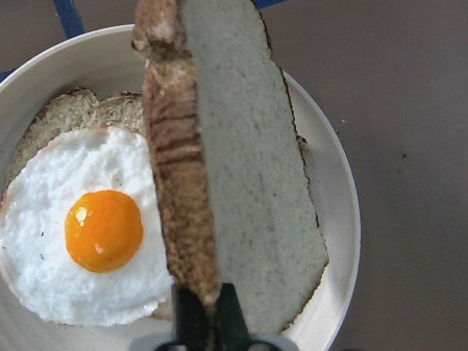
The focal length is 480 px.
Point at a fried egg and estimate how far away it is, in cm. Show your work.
Location: (82, 258)
Edge pixels: (59, 134), (95, 323)
Apparent size = sqrt((95 - 59)**2 + (323 - 134)**2) = 192 px
Physical size ~ 8.6 cm
Depth = focal length * physical size / apparent size = 480 * 8.6 / 192 = 21.5 cm
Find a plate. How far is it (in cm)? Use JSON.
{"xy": [1, 341], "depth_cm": 21.8}
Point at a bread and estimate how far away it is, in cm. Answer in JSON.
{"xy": [238, 211], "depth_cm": 14.9}
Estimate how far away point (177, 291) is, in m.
0.149
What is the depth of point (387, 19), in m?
0.272
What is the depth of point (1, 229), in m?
0.214
